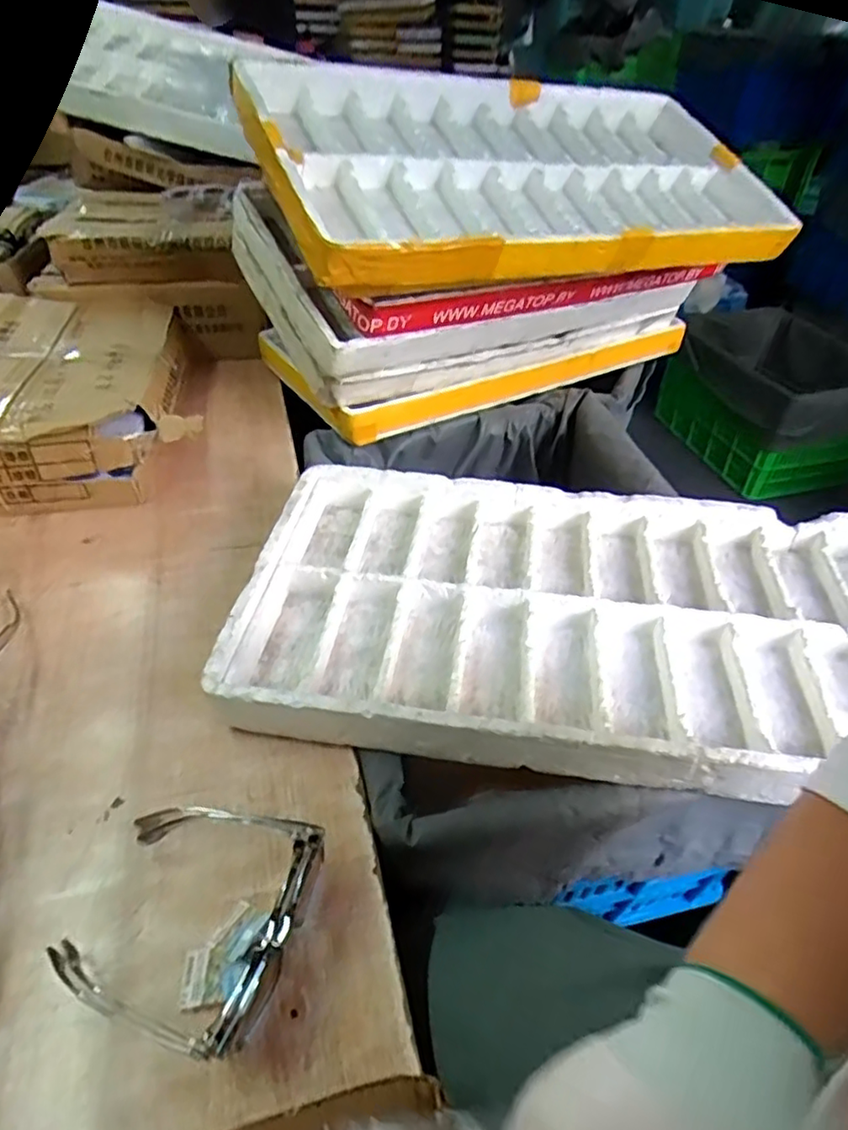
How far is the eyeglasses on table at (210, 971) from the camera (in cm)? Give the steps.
Opposite edges: (286, 818), (170, 1050)
Physical size: about 18.5 cm
Size in the image = sqrt((286 - 170)^2 + (1050 - 818)^2) = 259 px
Focal length: about 630 px
Depth = focal length * physical size / size in the image = 630 * 18.5 / 259 = 45.0 cm
